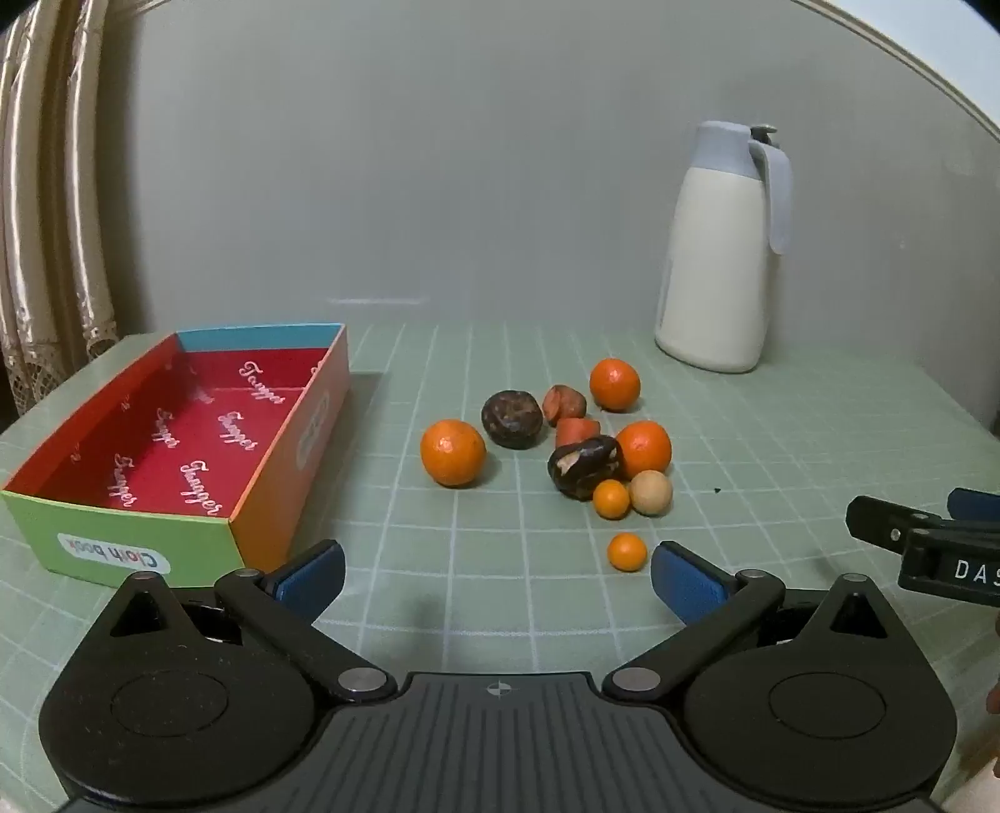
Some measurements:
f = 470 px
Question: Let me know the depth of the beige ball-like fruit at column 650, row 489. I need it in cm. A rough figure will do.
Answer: It's roughly 25 cm from the lens.

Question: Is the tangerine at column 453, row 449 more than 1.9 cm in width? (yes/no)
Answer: yes

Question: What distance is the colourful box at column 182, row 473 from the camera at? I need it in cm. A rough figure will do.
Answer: It's roughly 26 cm from the lens.

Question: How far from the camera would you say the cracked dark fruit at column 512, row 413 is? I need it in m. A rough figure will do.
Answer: I'd estimate 0.31 m.

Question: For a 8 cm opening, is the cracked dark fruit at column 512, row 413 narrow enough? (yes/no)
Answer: yes

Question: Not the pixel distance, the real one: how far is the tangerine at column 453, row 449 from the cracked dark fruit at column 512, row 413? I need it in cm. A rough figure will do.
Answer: Around 7 cm.

